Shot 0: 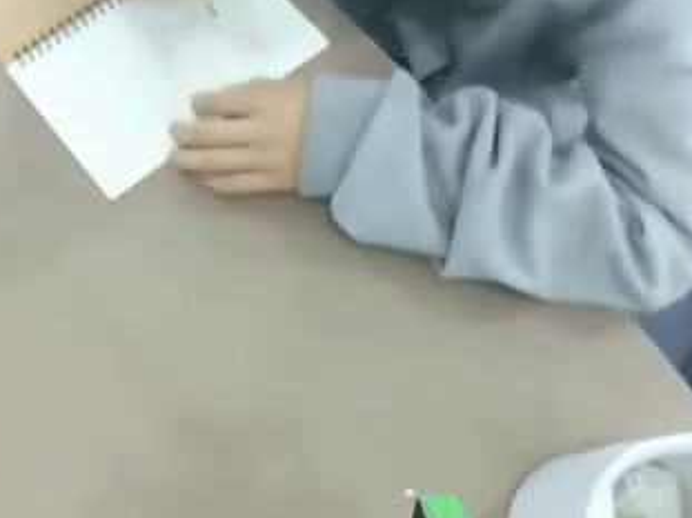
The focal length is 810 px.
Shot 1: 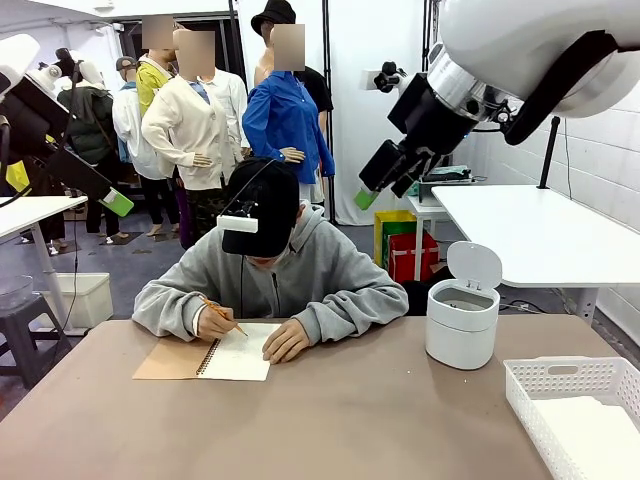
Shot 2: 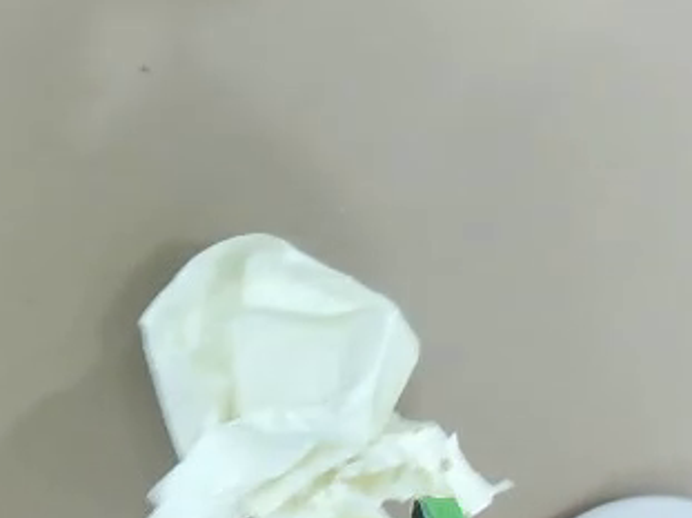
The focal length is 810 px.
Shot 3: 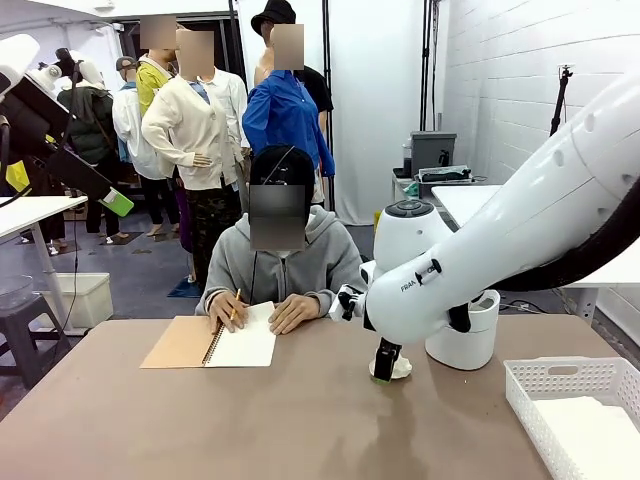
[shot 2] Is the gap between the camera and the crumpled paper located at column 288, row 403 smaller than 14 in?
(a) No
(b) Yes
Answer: b
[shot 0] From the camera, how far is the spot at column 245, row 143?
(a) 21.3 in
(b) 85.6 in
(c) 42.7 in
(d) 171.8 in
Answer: a
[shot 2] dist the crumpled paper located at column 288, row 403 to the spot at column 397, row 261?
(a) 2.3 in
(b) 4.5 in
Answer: a
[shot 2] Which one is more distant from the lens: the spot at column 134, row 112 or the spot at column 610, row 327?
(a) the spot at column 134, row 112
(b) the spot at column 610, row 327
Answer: b
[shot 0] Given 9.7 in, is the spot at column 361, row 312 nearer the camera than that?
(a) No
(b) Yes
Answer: a
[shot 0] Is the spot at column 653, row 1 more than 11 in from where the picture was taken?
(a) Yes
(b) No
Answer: a
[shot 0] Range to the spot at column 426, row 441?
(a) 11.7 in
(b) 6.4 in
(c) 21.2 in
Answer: c
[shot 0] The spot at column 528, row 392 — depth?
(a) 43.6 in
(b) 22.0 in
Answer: b
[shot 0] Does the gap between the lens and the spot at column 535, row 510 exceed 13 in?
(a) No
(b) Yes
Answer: b
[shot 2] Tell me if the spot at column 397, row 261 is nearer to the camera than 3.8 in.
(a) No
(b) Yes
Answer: a
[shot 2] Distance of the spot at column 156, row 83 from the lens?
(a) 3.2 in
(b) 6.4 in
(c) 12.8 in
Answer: b
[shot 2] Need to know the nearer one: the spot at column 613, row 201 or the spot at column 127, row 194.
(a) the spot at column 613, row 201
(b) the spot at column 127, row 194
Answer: b
